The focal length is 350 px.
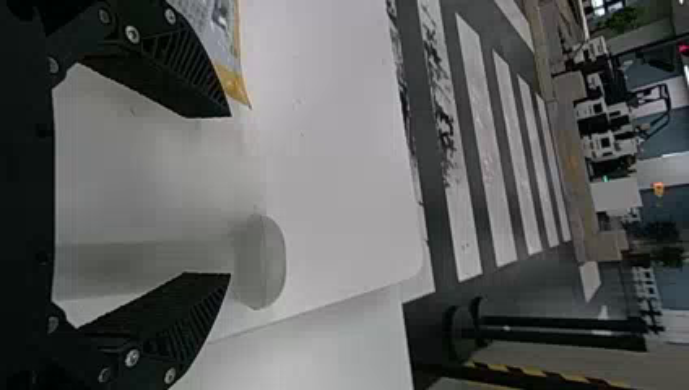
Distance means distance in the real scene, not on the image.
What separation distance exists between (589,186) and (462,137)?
5.31 m

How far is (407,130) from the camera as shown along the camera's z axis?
2.09 m

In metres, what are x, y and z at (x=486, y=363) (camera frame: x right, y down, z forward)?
(0.802, 0.998, 2.061)

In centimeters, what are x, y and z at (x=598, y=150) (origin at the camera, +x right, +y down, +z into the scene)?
(535.4, -93.0, 753.8)

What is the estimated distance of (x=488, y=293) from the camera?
2.59 m

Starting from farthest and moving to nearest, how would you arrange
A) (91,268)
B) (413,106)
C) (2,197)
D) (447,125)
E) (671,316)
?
(671,316) → (447,125) → (413,106) → (91,268) → (2,197)

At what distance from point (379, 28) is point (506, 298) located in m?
2.83

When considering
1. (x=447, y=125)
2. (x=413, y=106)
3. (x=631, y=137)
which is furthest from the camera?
(x=631, y=137)

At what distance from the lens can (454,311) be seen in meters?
2.10

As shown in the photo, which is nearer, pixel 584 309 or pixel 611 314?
pixel 584 309

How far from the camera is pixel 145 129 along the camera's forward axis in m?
0.26

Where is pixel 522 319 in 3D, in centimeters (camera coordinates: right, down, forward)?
(110.7, 81.0, 225.5)

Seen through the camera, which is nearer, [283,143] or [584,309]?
[283,143]

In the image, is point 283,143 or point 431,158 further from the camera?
point 431,158

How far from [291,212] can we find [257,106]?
0.11 meters

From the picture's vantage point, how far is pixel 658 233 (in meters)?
11.30

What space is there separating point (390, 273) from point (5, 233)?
15.55 inches

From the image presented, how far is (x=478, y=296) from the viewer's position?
2.45 metres

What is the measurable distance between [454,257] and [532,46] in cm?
502.3

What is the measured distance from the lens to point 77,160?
223mm

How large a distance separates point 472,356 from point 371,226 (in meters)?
2.09

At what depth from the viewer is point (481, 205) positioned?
2.80 meters

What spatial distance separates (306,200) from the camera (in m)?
0.37
